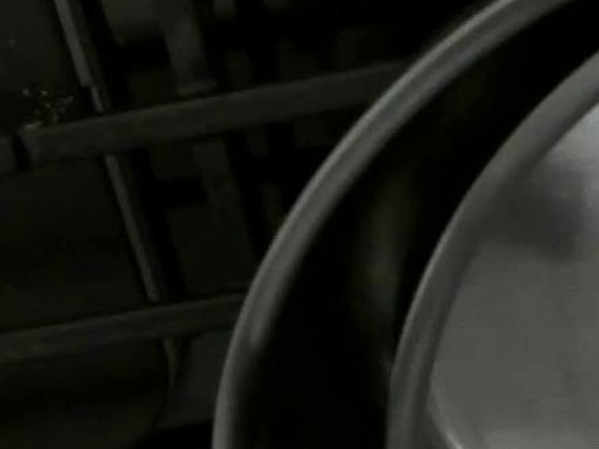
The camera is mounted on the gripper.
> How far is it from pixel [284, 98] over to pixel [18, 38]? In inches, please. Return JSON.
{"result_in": 2.7}
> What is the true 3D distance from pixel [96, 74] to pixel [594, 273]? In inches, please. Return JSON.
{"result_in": 5.1}
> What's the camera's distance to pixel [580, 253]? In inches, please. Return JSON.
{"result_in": 8.8}
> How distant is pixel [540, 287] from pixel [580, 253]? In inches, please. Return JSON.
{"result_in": 0.5}
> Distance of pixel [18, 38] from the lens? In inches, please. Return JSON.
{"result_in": 10.1}
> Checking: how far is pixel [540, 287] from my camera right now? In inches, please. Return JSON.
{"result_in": 8.9}
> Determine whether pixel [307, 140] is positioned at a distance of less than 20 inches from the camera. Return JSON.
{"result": true}
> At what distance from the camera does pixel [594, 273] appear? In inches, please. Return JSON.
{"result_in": 8.8}
